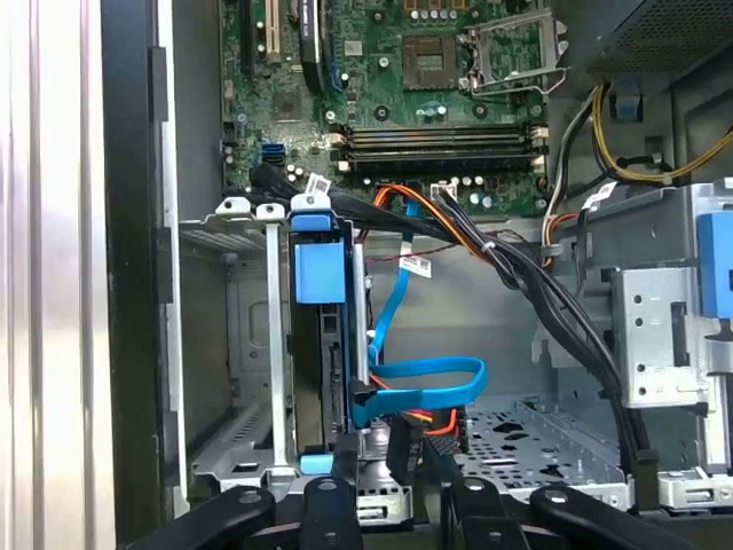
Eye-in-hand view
Is a finger opening of 10cm wide enough for the small square chip at (428,56)?
1: Yes 2: No
1
Considering the location of the small square chip at (428,56), what displacement along the camera's left/right, up/down and forward/back would the motherboard at (355,92) need to reach it?
1: right by 5.6cm, then up by 2.8cm, then back by 0.0cm 2: left by 5.6cm, then down by 2.8cm, then back by 0.0cm 3: right by 5.6cm, then down by 2.8cm, then back by 0.0cm 4: left by 5.6cm, then up by 2.8cm, then back by 0.0cm
1
